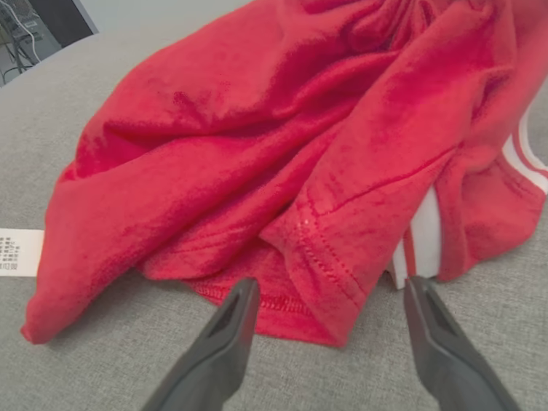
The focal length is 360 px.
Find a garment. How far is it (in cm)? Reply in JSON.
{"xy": [312, 145], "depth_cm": 14.0}
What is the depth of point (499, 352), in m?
0.129
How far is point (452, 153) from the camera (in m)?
0.115
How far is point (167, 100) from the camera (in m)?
0.154
